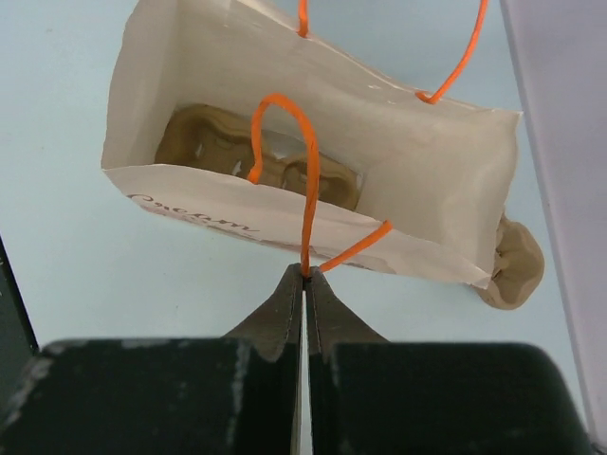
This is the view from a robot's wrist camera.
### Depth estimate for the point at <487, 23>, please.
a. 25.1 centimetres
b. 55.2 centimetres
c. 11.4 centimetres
b.

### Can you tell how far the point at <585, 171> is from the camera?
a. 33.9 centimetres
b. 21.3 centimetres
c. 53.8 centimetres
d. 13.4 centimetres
c.

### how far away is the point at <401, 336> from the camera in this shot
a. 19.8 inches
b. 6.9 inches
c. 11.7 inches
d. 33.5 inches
a.

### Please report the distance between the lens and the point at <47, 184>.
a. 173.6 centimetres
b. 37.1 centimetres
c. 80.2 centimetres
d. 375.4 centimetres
b.

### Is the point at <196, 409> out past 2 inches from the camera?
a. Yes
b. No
b.

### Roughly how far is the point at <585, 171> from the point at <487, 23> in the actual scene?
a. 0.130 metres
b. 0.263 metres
b.

